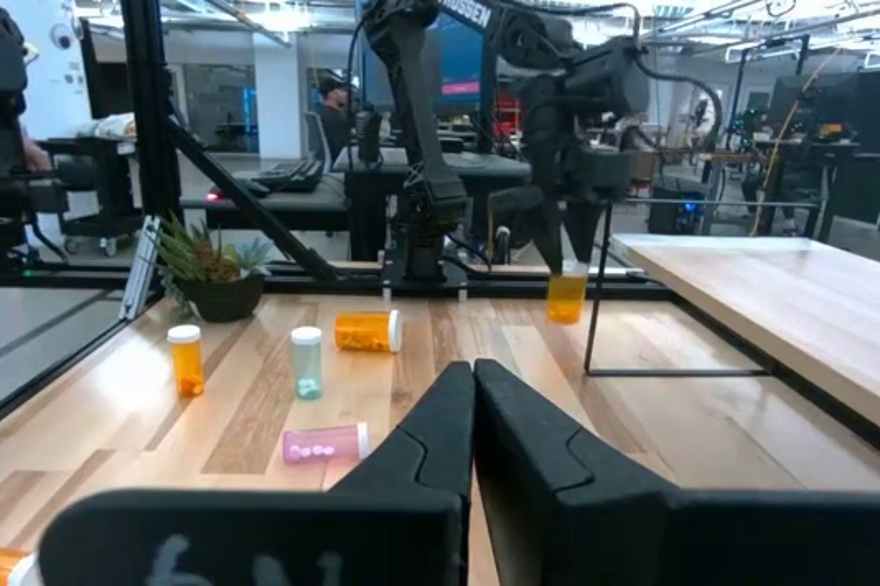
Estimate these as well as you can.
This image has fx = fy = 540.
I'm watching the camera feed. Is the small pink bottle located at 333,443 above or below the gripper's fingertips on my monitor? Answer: below
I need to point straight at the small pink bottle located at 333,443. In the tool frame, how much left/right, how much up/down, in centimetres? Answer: 8.3cm to the left; 20.9cm down
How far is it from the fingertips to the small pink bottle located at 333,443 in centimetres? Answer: ~34.6cm
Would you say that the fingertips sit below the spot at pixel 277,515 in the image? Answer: no
